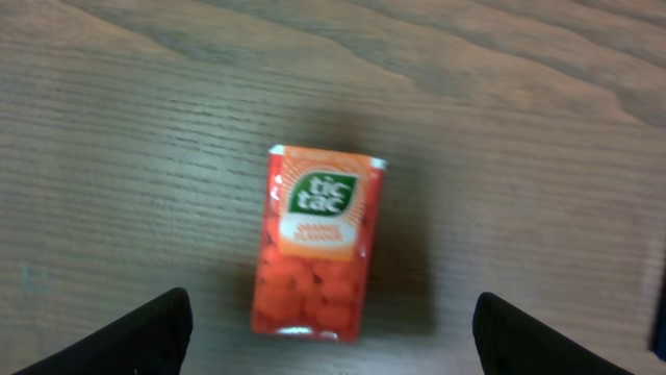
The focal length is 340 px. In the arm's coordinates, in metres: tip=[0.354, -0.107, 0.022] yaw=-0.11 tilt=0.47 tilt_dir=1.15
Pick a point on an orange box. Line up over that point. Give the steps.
Orange box: pixel (325, 182)
Where the gripper would land: (322, 295)
Error right in the image ~ 0.001 m
Error up in the image ~ 0.037 m
Image right, in the arm's axes = (cos(yaw), sin(yaw)) = (cos(-0.11), sin(-0.11)) = (0.994, -0.110)
Image up, in the arm's axes = (-sin(yaw), cos(yaw)) = (0.110, 0.994)
Move = error right * image right + error up * image up = 0.001 * (0.994, -0.110) + 0.037 * (0.110, 0.994) = (0.005, 0.037) m
Target = tip + move = (0.354, -0.107) + (0.005, 0.037) = (0.359, -0.070) m
Distance to move = sqrt(0.005**2 + 0.037**2) = 0.037 m
Already lined up (within 0.02 m)? 0.037 >= 0.02, so no
